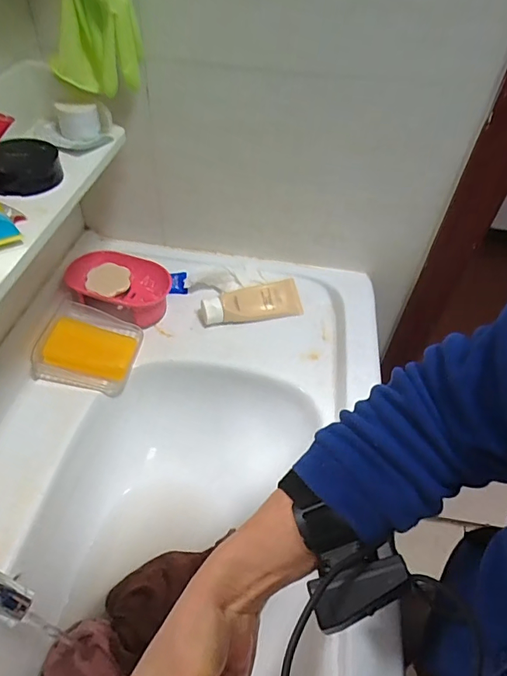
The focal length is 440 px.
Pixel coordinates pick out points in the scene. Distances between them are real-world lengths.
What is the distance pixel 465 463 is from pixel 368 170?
0.43m

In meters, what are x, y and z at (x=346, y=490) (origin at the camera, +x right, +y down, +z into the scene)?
(0.066, 0.109, 0.314)

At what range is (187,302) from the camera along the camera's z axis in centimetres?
69.2

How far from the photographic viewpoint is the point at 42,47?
0.54m

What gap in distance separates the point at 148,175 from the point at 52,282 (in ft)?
0.69

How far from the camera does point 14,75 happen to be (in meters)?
0.51

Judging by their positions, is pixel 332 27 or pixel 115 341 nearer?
pixel 332 27

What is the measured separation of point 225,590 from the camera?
0.33 metres

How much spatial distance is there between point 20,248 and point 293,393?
0.38m

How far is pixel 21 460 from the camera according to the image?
50.8 cm

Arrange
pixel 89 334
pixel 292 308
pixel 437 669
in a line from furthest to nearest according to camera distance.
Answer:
pixel 292 308 > pixel 89 334 > pixel 437 669

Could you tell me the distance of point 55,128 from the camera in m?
0.52

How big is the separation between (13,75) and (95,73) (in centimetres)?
11.0

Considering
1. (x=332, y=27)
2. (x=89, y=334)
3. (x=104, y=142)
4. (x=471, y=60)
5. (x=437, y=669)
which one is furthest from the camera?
(x=89, y=334)

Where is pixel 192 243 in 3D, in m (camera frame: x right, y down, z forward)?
(-0.103, -0.160, 0.739)

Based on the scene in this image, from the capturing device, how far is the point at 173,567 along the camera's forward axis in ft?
1.78

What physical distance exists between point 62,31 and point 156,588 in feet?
2.04

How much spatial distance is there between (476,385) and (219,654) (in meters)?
0.26

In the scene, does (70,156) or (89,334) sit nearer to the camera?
(70,156)

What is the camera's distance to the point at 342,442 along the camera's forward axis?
33.0cm

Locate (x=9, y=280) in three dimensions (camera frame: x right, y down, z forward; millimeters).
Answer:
(-203, -48, 365)

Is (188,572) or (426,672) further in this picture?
(188,572)

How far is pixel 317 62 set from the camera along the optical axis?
45.6 cm
